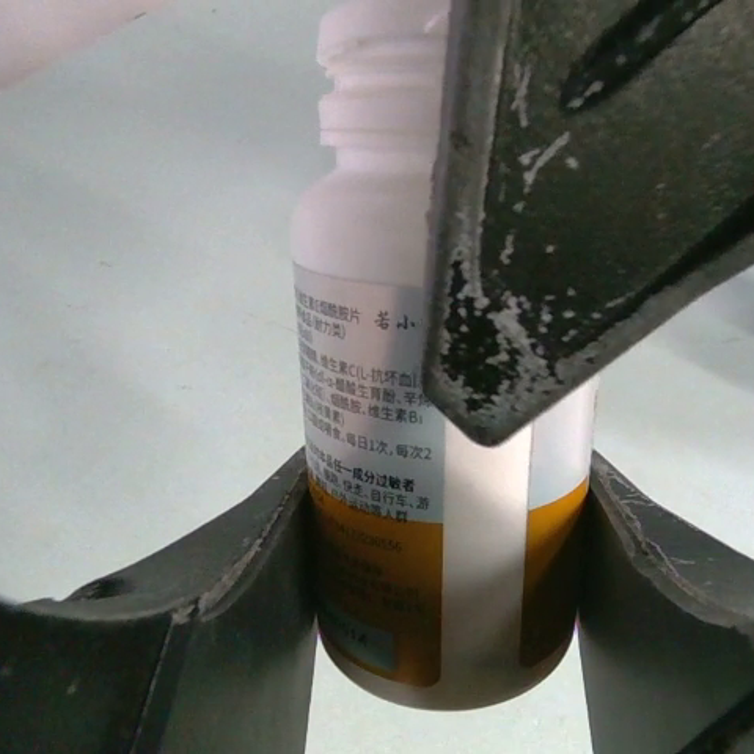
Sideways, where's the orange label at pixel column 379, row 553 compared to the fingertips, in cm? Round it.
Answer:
1 cm left
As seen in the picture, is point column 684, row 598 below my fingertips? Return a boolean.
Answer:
True
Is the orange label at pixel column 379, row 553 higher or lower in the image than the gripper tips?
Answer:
Lower
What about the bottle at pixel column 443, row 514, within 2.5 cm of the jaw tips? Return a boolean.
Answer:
False
